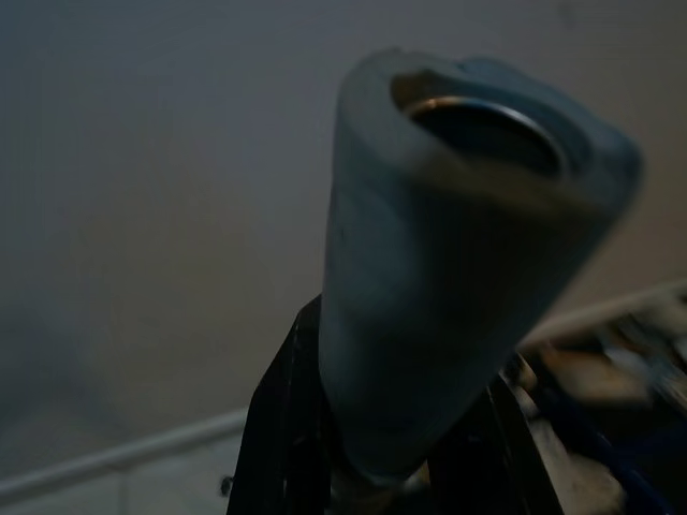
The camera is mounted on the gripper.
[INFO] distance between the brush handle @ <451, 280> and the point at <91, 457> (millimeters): 615
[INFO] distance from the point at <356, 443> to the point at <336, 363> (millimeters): 15
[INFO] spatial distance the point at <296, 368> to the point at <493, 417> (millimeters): 31
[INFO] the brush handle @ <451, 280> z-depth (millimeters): 51
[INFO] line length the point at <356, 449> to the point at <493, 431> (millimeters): 21
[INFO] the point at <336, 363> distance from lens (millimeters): 62
